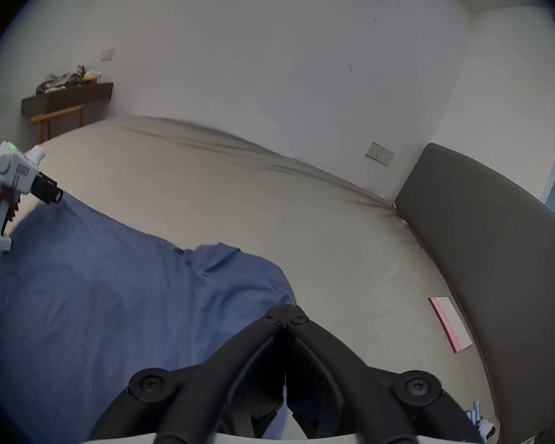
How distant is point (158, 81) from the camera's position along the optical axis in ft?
2.92

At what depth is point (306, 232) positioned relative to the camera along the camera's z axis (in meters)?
0.54

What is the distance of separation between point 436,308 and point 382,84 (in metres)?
1.14

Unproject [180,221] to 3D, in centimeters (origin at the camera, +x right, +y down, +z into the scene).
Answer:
(-22.0, -0.2, 40.3)

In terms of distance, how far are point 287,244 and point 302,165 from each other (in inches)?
27.87

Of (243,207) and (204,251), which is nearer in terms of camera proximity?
(204,251)

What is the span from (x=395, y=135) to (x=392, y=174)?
0.867ft

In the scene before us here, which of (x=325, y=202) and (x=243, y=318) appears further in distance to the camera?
(x=325, y=202)

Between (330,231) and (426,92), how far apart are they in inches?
44.20

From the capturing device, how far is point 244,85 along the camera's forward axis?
0.92m

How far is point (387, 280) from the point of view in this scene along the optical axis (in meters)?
0.47

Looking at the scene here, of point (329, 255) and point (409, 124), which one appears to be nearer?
point (329, 255)

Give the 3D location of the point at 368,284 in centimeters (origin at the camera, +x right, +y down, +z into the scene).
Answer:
(23.0, 15.9, 43.5)

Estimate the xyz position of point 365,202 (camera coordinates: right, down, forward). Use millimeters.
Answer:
(455, -102, 935)

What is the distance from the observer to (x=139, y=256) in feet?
0.93

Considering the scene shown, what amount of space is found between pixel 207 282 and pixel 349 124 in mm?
1084

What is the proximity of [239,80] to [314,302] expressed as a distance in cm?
114.8

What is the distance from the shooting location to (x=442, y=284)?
0.55 meters

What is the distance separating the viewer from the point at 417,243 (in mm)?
782

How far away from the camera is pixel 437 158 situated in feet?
2.61

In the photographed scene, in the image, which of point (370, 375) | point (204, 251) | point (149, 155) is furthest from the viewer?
point (149, 155)

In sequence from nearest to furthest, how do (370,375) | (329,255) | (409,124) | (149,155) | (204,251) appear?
(370,375), (204,251), (329,255), (149,155), (409,124)

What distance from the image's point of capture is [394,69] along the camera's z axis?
2.429 ft
